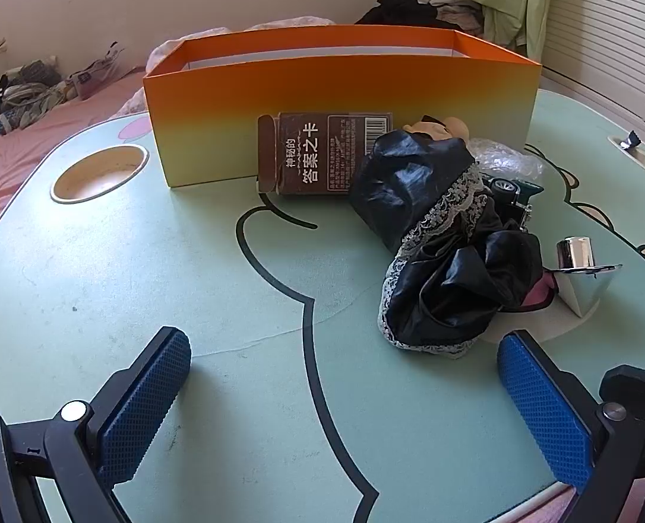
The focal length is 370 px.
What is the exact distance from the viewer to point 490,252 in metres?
0.11

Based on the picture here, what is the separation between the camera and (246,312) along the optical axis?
0.440ft

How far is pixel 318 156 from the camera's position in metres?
0.17

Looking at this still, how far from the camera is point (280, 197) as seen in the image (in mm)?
190

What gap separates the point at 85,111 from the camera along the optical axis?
33.69 inches

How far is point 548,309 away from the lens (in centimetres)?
12.8

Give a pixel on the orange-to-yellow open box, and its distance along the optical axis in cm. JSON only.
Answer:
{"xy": [344, 98], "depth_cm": 17.7}

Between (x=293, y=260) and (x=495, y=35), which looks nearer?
(x=293, y=260)

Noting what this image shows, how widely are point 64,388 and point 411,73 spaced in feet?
0.71

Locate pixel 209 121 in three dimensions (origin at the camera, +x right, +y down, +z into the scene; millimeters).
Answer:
(-60, -72, 176)

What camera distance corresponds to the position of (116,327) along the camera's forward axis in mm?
128

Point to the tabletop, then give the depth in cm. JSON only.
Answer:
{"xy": [107, 283], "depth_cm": 14.5}

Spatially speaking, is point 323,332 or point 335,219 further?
point 335,219

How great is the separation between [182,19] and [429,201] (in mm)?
1325

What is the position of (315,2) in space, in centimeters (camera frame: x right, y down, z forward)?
(-3.7, -93.7, 108.7)

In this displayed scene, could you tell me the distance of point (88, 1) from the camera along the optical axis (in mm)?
836

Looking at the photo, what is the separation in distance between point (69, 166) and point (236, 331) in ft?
0.73

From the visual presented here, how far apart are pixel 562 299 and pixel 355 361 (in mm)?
90

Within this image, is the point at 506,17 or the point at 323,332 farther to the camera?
the point at 506,17
